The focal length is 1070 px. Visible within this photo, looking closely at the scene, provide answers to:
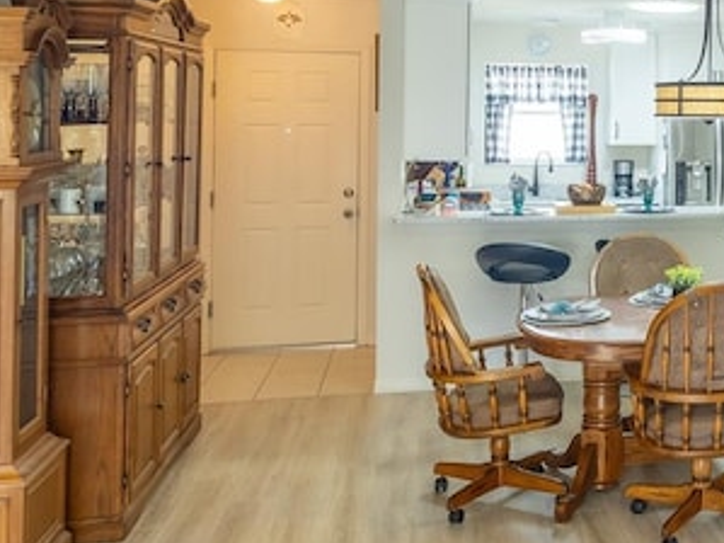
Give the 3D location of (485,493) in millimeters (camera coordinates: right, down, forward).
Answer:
(519, 930, 4424)

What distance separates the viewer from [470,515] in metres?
4.34

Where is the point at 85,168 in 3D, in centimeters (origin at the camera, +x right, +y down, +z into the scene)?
(-104, -38, 424)

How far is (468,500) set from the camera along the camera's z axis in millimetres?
4343

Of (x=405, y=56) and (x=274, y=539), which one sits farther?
(x=405, y=56)

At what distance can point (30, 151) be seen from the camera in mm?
3578

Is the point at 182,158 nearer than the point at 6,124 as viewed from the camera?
No

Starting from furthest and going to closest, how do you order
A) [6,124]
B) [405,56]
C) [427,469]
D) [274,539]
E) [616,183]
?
[616,183]
[405,56]
[427,469]
[274,539]
[6,124]

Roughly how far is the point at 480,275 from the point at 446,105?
106 cm

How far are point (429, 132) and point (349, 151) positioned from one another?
4.19 ft

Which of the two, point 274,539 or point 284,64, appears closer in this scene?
point 274,539

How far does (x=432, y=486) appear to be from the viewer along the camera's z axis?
4756mm

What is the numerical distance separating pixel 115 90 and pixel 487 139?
565 cm

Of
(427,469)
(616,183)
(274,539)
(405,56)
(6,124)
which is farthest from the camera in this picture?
(616,183)

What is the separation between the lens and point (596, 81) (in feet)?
30.7

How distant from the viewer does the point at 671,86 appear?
15.1ft

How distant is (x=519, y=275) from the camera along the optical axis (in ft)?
20.4

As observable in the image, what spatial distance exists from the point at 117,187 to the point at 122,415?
860 mm

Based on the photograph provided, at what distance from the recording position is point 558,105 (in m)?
9.43

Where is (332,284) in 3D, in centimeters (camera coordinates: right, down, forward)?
(-21, 10, 794)

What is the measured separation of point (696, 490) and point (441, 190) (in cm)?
306

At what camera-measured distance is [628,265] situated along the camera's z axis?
217 inches

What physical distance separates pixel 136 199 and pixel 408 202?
255cm
